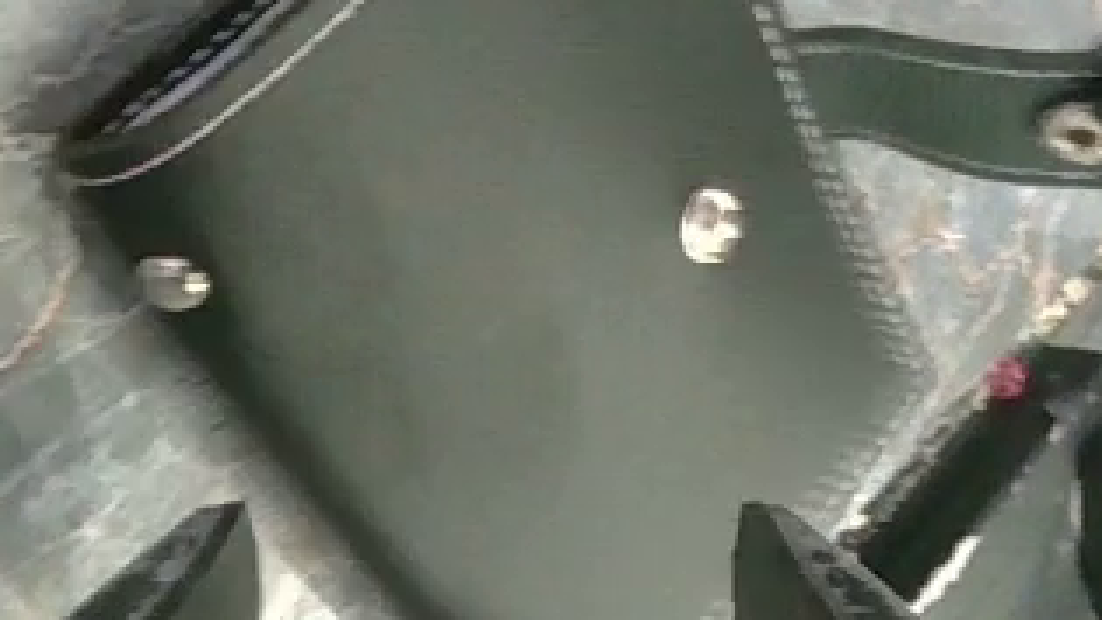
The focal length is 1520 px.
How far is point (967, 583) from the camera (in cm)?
32.7
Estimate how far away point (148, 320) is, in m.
0.155
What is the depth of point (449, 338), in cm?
16.2
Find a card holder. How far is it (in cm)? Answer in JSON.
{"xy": [495, 246], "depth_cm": 16.2}
